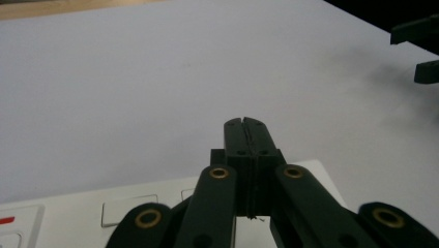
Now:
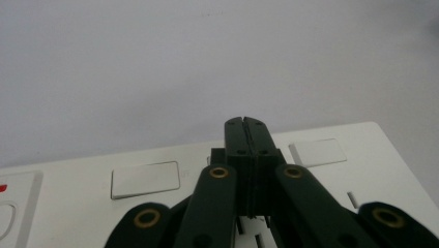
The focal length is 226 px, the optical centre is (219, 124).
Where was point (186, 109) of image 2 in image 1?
[167, 147]
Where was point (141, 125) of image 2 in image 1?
[128, 162]
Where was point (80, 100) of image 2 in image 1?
[75, 140]
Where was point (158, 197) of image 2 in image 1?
hidden
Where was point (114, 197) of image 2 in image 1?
[104, 225]
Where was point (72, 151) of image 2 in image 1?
[67, 186]
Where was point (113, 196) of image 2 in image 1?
[103, 224]
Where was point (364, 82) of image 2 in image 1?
[318, 123]
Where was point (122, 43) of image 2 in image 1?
[114, 89]
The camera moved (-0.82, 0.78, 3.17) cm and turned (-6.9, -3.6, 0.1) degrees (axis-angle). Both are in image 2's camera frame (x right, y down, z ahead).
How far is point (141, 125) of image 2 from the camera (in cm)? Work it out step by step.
Same point in image 1: (128, 162)
Lens distortion: small
Corrected for the turn = (128, 162) rotated by (6.9, 3.6, -0.1) degrees = (145, 134)
Disparity in y = 134 - 125 = 9 px, too small to triangulate
Depth by eye ≈ 14.6 cm
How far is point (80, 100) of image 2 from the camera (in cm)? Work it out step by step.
Same point in image 1: (75, 140)
Lens distortion: small
Corrected for the turn = (75, 140) rotated by (6.9, 3.6, -0.1) degrees = (94, 113)
Disparity in x = 94 - 80 = 14 px
Pixels from centre = 94 - 219 = -125 px
Depth = (focal length · move right - pixels from centre · move ahead) / disparity = (226 · (-0.82) - (-125) · 3.17) / 14 = (-185.32 - (-396.25)) / 14 = 210.93 / 14 = 15.1 cm
